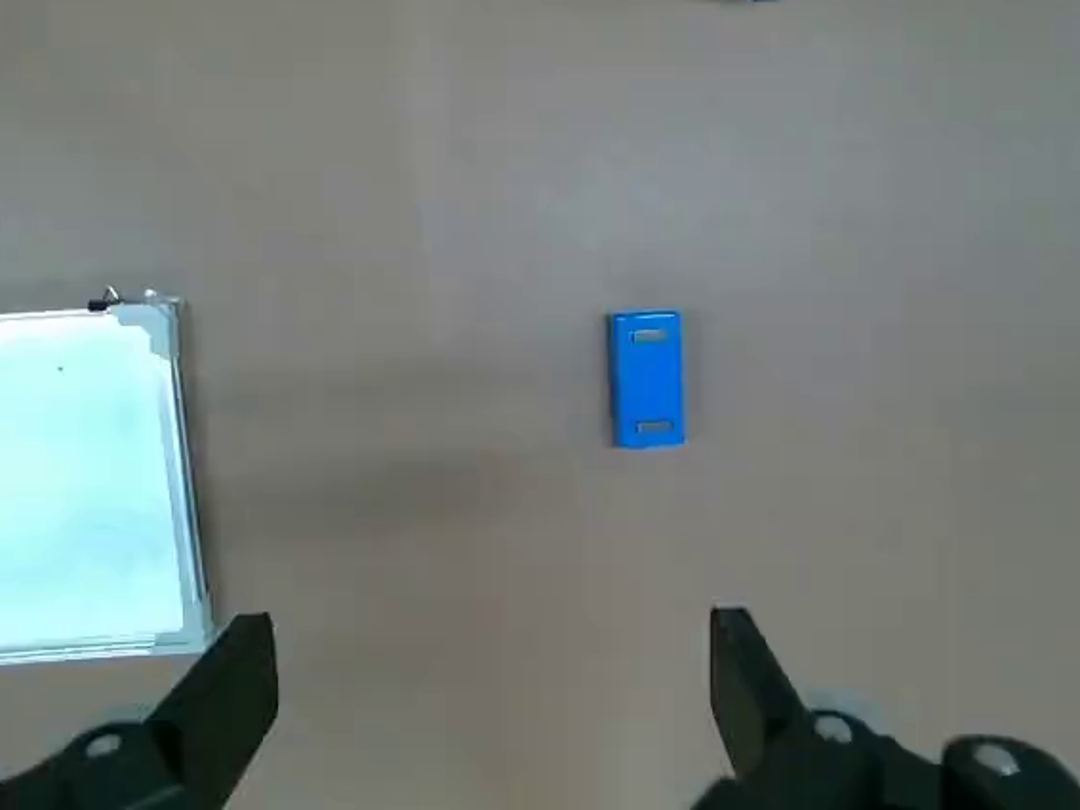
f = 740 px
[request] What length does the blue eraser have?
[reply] 10.8 cm
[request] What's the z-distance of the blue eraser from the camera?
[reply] 57.6 cm
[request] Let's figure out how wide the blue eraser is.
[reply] 5.5 cm
